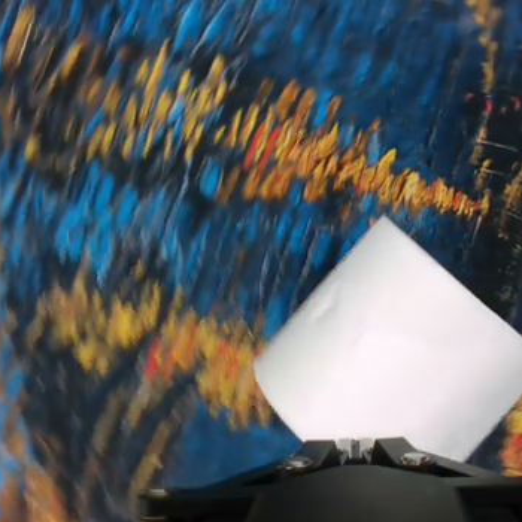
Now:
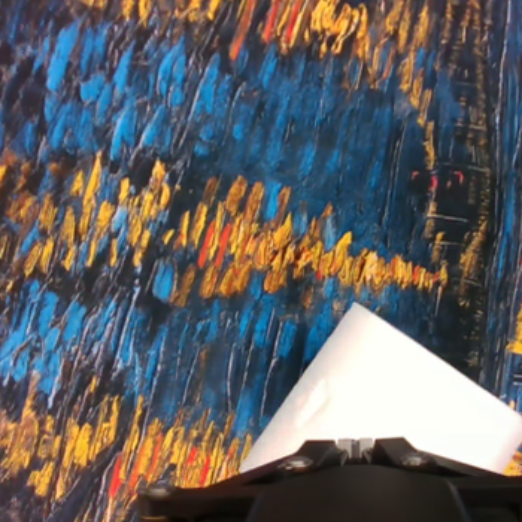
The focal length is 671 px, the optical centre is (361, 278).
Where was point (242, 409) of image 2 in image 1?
[271, 312]
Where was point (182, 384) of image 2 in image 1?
[219, 280]
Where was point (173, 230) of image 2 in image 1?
[224, 127]
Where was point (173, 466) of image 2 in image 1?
[204, 358]
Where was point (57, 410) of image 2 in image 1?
[104, 289]
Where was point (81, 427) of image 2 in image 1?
[125, 308]
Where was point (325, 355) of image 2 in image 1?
[346, 268]
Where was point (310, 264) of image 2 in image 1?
[352, 178]
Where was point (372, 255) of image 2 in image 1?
[413, 175]
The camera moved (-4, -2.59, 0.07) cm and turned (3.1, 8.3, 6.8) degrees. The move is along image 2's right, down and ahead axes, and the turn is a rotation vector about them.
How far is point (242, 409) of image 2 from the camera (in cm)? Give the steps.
In image 1: (271, 312)
Lens distortion: small
Corrected for the turn = (271, 312) rotated by (-3.1, -8.3, -6.8) degrees = (176, 367)
Shift in x = 176 - 242 = -66 px
Pixels from centre = 176 - 361 = -185 px
Depth = (focal length * move right - pixels from centre * move ahead) / shift = (671 * (-4) - (-185) * 0.07) / (-66) = (-2684 - (-12.95)) / (-66) = -2671.05 / (-66) = 40.5 cm
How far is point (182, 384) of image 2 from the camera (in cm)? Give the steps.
In image 1: (219, 280)
Lens distortion: small
Corrected for the turn = (219, 280) rotated by (-3.1, -8.3, -6.8) degrees = (117, 341)
Shift in x = 117 - 182 = -65 px
Pixels from centre = 117 - 361 = -244 px
Depth = (focal length * move right - pixels from centre * move ahead) / shift = (671 * (-4) - (-244) * 0.07) / (-65) = (-2684 - (-17.08)) / (-65) = -2666.92 / (-65) = 41.0 cm
